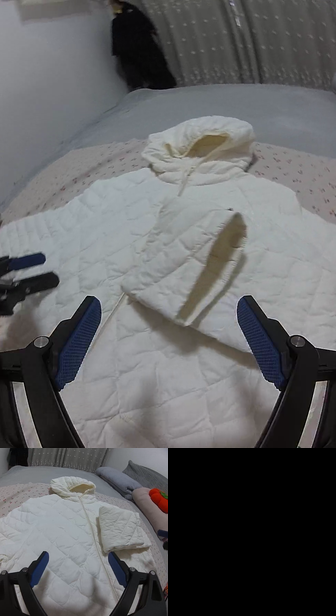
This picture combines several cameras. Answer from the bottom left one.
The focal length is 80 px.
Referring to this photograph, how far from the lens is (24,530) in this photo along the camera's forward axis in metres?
0.174

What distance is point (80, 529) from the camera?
0.779ft

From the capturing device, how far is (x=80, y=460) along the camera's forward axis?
1.628 m

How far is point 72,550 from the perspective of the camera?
18.7 centimetres

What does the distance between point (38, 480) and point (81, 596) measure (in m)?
0.626

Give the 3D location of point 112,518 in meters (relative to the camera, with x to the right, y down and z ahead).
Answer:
(0.084, -0.038, 0.230)

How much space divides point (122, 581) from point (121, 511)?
0.707ft

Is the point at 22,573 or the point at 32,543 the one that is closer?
the point at 22,573

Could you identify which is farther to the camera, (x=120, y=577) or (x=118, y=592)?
(x=118, y=592)

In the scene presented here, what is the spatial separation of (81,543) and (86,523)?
81mm

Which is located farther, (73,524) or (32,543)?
(73,524)

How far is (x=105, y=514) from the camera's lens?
0.800ft

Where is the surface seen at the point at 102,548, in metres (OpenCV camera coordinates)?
(0.052, 0.045, 0.218)

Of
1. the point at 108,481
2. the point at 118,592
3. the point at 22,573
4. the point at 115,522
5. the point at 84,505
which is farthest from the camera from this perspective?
the point at 108,481

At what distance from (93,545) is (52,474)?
0.711 m

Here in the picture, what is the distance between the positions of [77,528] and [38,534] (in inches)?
4.26

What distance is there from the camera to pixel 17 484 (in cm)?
31.8

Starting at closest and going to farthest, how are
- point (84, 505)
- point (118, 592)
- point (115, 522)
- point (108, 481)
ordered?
point (118, 592)
point (115, 522)
point (84, 505)
point (108, 481)

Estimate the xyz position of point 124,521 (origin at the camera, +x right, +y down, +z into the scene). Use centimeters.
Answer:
(11.9, -3.1, 21.8)

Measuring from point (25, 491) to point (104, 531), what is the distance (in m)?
0.407

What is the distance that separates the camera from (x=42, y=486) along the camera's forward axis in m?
0.379

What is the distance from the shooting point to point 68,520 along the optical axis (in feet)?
0.812

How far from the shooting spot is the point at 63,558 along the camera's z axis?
16.8cm
